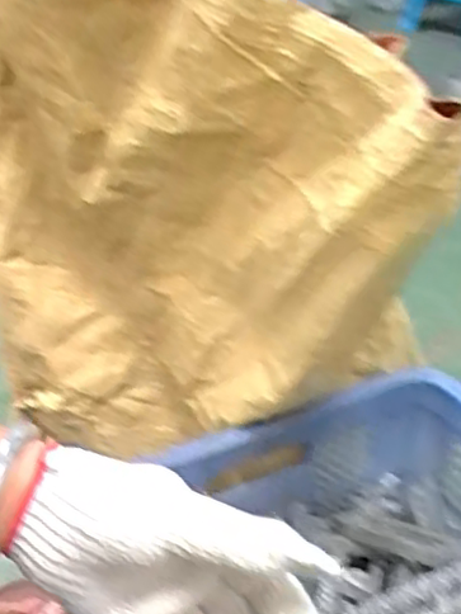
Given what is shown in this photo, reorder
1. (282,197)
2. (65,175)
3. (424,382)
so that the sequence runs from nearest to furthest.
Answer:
(282,197) → (65,175) → (424,382)

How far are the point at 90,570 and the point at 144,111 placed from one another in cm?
31.1

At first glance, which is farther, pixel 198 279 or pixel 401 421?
pixel 401 421

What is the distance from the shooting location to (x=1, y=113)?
599 mm

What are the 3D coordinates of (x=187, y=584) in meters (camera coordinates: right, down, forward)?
(-0.019, 0.127, 0.345)

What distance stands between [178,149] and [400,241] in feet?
0.604

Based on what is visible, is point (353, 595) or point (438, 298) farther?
point (438, 298)

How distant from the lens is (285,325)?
55.5 cm

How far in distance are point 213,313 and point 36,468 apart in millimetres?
305

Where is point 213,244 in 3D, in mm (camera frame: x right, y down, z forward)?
(-13, -45, 590)

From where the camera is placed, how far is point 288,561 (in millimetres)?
317

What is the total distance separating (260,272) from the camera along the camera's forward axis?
0.553 metres

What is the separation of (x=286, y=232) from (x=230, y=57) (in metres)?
0.109

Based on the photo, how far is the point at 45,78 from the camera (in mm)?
543

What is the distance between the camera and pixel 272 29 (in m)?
0.445

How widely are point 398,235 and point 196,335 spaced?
0.843 feet

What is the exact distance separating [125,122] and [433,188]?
236mm

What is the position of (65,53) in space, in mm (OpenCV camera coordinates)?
(-107, -160, 523)

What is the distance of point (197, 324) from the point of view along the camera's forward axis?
64.1 centimetres

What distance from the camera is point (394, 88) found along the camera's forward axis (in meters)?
0.406

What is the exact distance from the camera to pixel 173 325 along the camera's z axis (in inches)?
26.48

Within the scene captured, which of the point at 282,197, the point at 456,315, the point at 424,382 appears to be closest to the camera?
the point at 282,197

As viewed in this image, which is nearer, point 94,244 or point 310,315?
point 310,315
